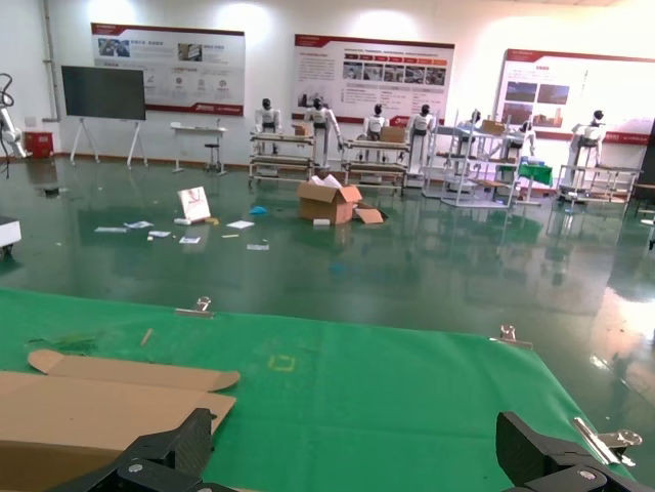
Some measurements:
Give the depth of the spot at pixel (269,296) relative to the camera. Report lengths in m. 2.667 m.
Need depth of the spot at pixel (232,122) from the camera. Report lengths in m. 7.270 m.
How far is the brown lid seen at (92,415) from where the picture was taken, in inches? 17.7 in.
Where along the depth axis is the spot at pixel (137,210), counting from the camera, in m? 4.378 m.
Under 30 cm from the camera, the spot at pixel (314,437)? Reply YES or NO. NO.
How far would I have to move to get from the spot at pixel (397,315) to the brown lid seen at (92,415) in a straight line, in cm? 227.1 cm.
